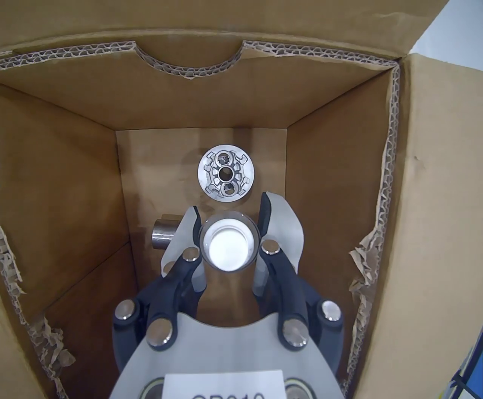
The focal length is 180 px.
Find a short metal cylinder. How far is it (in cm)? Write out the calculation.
Position in the image: (162, 235)
Opposite edges: (158, 249), (168, 219)
Size in the image = sqrt((168 - 158)^2 + (249 - 219)^2) = 32 px
Real size ≈ 3.8 cm
Depth = focal length * real size / size in the image = 180 * 3.8 / 32 = 21.4 cm
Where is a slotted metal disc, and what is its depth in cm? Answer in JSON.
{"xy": [226, 175], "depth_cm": 19.8}
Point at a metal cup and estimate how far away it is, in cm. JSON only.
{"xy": [227, 245], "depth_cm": 10.2}
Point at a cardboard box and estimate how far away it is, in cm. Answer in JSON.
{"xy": [433, 189], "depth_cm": 10.4}
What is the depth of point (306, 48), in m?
0.088
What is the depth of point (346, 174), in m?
0.136
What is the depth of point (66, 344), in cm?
12.8
